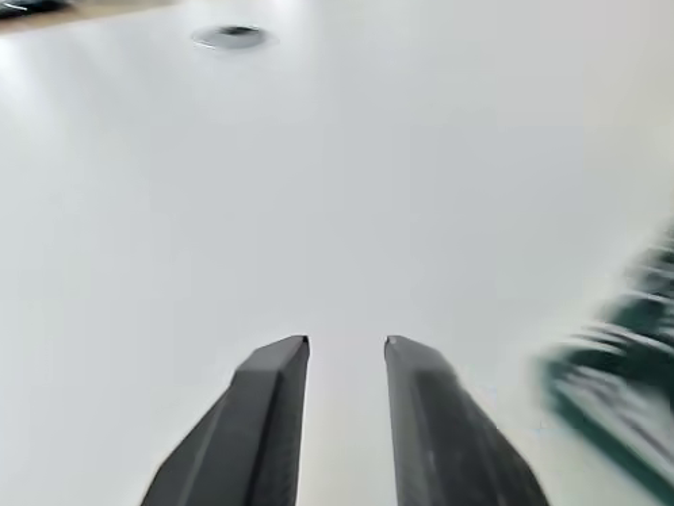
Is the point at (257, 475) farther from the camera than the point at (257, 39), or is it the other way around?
the point at (257, 39)
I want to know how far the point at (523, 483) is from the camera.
5.7 cm
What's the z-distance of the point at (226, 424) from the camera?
6.2 cm
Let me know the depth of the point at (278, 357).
7.6 cm
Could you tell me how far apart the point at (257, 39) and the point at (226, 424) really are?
37.3 cm
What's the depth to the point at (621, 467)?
10.1 cm
